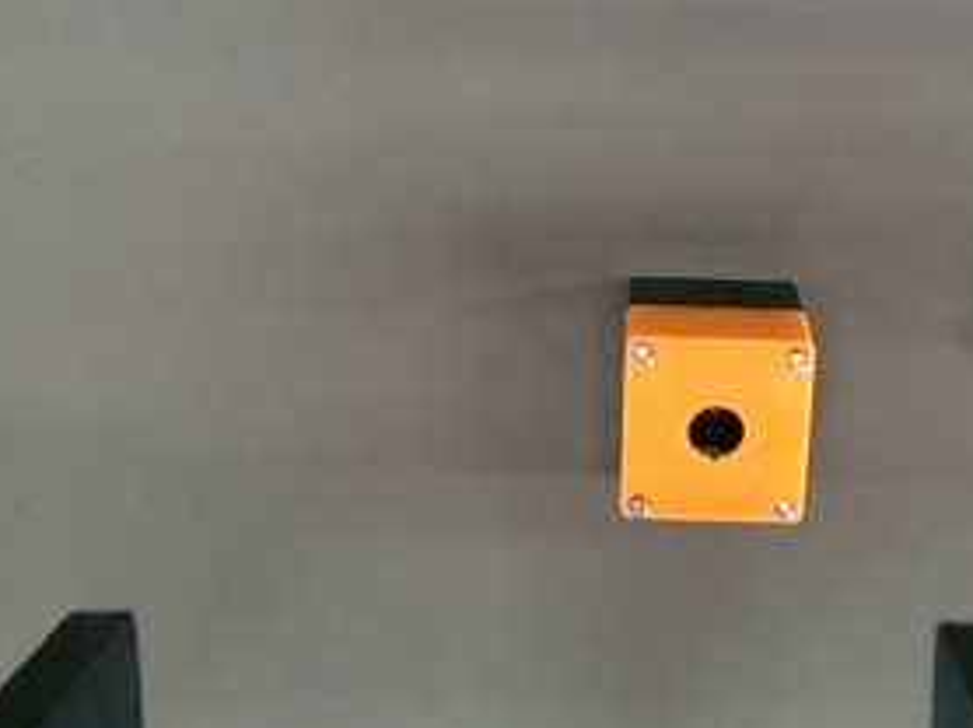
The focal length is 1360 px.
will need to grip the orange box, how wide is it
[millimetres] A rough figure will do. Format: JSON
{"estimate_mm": 72}
